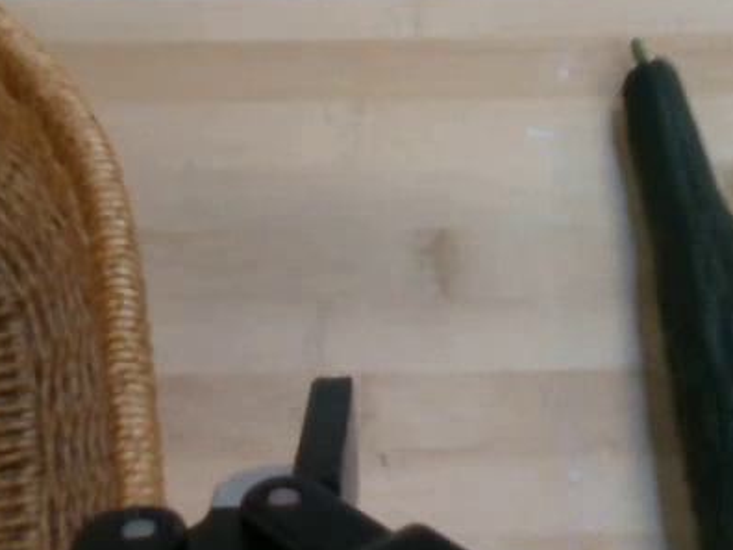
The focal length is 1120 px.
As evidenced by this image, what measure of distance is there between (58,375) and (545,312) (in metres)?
0.147

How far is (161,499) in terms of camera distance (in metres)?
0.256

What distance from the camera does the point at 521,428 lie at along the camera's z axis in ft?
1.097

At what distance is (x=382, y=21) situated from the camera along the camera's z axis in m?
0.389

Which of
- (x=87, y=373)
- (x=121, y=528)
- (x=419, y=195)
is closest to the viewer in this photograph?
(x=121, y=528)

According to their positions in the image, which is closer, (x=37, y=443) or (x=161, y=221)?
(x=37, y=443)

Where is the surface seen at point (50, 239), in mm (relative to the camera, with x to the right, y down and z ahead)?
(-96, -11, 343)

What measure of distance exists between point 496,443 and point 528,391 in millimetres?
19

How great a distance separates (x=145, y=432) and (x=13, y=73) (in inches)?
4.28

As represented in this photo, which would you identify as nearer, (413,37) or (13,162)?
(13,162)

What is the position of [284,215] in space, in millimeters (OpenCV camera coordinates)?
(-27, -19, 362)

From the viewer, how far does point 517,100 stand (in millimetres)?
375

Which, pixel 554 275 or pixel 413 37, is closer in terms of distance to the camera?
pixel 554 275

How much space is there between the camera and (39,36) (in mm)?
392

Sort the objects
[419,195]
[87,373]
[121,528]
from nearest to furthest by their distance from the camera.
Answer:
[121,528] < [87,373] < [419,195]

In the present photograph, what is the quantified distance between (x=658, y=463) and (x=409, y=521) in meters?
0.074

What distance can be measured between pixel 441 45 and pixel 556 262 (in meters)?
0.089

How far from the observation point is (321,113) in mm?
376

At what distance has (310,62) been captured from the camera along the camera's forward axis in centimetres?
38.4

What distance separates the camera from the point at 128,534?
0.398 feet

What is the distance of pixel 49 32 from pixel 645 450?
244 millimetres

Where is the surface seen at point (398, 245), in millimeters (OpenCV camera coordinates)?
(10, -9, 357)

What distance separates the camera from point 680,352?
0.338 metres
